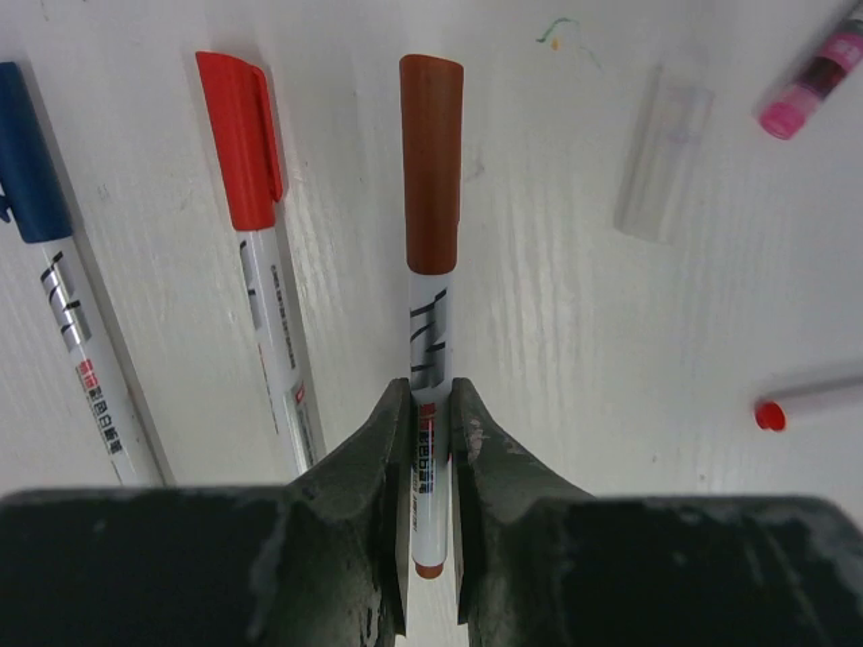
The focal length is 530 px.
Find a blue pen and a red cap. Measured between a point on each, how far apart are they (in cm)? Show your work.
Blue pen: at (31, 196), depth ≈ 12.8 cm
Red cap: at (235, 84), depth ≈ 12.2 cm
Difference across the image ≈ 5.8 cm
Depth difference = 12.8 − 12.2 = 0.6 cm
Distance = √(difference across the image² + depth difference²) = √(5.8² + 0.6²) = 5.8 cm
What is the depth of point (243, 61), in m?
0.13
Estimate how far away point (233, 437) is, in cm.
16.3
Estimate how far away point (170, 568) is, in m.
0.03
